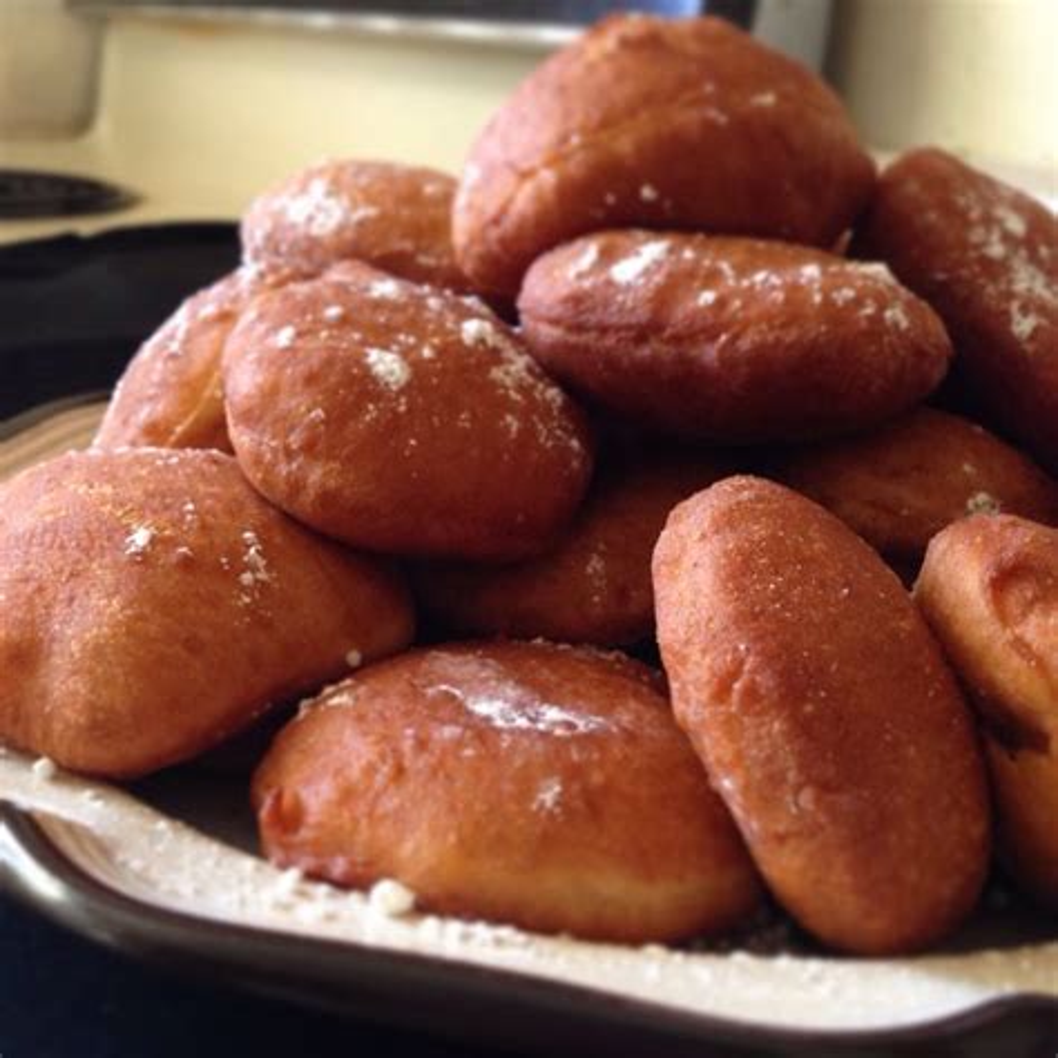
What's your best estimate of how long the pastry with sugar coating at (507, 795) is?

around 2.9 inches

